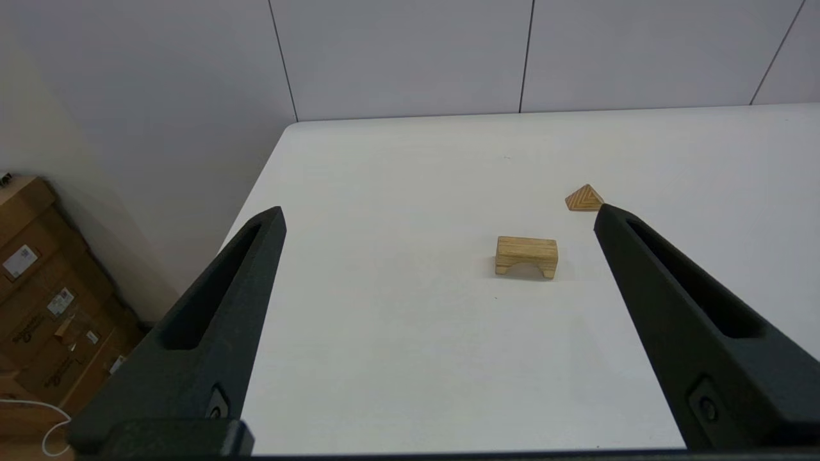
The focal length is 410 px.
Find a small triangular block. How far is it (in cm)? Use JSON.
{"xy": [583, 198], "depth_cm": 50.9}
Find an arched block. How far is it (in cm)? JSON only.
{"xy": [526, 255], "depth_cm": 41.4}
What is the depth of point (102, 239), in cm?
106.0
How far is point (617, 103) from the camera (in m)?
0.705
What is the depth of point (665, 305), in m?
0.088
